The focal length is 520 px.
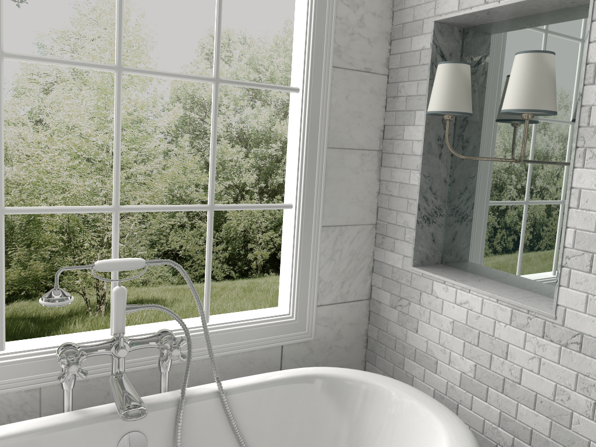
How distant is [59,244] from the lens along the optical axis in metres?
6.58

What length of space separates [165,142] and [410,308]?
544 cm

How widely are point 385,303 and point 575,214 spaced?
1062 millimetres

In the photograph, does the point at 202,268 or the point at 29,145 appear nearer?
the point at 29,145

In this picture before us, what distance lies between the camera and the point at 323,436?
208cm

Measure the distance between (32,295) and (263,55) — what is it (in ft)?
14.9

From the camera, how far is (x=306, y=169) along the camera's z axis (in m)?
2.32

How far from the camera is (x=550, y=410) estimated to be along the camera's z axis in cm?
178

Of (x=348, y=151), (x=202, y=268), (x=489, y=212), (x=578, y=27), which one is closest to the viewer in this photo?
(x=578, y=27)

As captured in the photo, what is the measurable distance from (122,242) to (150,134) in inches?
59.6

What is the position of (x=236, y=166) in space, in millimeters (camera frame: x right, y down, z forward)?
(-924, -531, 7688)

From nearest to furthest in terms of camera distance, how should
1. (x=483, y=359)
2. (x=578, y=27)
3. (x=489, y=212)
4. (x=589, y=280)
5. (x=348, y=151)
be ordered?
(x=589, y=280) → (x=578, y=27) → (x=483, y=359) → (x=489, y=212) → (x=348, y=151)

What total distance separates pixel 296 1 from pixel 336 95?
452 millimetres

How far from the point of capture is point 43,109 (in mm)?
6287

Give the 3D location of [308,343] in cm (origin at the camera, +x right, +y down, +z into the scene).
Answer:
(5, 67, 246)

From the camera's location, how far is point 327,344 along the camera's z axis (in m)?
2.52

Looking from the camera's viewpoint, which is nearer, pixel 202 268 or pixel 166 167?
pixel 166 167

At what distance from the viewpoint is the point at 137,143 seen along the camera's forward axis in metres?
6.91

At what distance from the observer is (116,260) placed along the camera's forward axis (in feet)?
5.85

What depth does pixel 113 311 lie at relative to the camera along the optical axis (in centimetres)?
181

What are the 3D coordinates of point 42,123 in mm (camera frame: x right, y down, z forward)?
(-3119, -962, 6303)

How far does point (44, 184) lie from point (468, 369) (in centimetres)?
584

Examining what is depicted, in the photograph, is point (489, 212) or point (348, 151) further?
point (348, 151)
